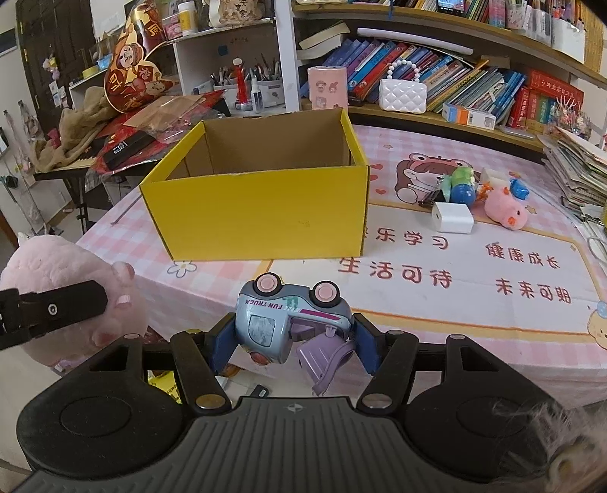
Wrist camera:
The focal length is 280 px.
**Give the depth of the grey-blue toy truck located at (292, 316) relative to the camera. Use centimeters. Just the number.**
12.0

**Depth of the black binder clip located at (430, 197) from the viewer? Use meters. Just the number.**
0.372

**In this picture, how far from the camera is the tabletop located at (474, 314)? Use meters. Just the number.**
0.253

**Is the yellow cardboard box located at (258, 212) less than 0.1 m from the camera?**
no

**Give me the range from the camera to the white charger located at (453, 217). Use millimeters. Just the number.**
334

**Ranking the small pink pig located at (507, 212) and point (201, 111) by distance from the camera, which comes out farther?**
point (201, 111)

